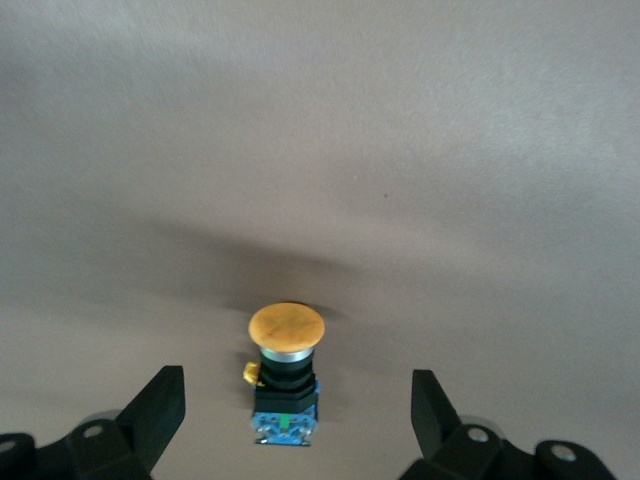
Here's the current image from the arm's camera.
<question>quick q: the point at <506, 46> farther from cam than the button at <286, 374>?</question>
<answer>no</answer>
